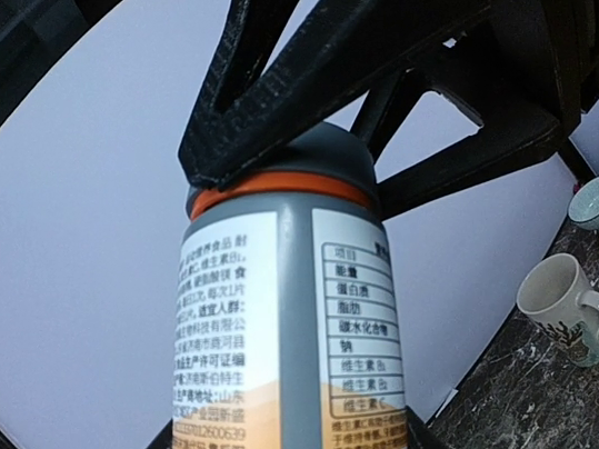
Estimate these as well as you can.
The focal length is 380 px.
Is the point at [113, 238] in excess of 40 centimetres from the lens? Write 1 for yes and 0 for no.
1

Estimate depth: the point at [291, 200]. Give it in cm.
7.7 centimetres

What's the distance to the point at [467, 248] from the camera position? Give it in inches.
25.1 inches

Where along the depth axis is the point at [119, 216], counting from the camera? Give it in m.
0.569 metres

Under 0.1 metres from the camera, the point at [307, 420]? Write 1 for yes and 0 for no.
1

